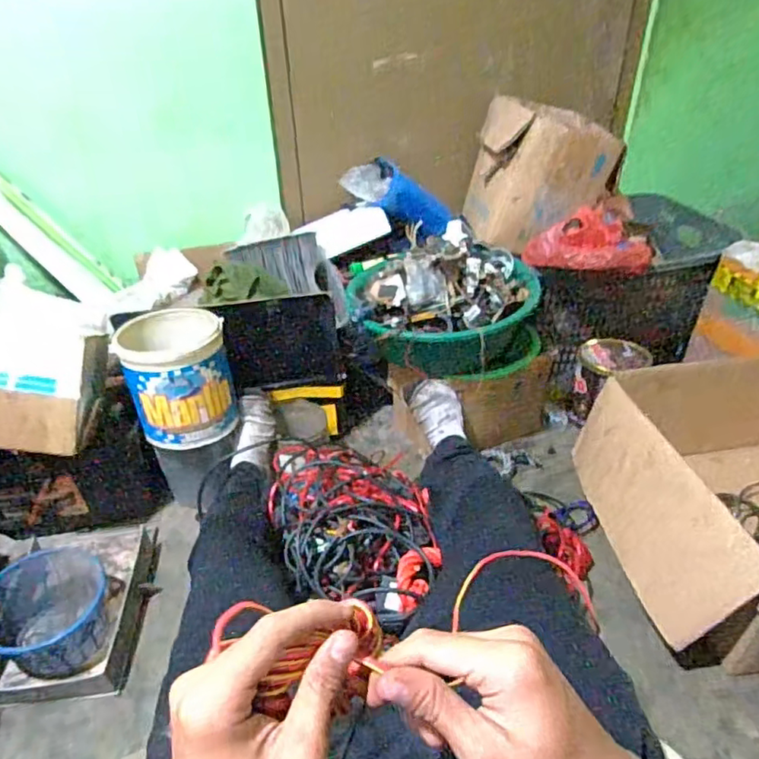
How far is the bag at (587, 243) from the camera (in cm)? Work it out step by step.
Endpoints: (523, 250), (653, 255)
Physical size: about 25.4 cm
Size in pixels = sqrt((653 - 523)^2 + (255 - 250)^2) = 130 px
Focal length: about 590 px
Depth = focal length * physical size / size in pixels = 590 * 25.4 / 130 = 115.3 cm
